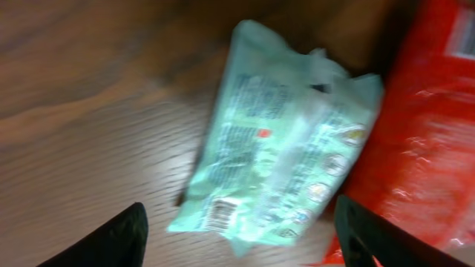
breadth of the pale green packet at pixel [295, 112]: 83 mm.
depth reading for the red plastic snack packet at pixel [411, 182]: 126 mm.
